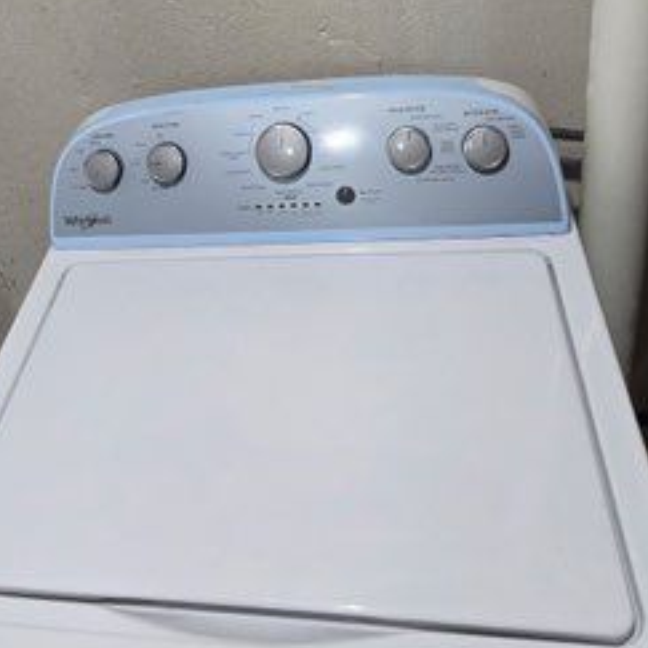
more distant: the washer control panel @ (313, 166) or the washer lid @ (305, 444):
The washer control panel.
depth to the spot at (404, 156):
54 inches.
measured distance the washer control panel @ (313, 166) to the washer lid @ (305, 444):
16 inches.
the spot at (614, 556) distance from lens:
40 inches.
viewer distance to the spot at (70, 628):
41 inches.
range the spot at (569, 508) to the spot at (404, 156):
21 inches.
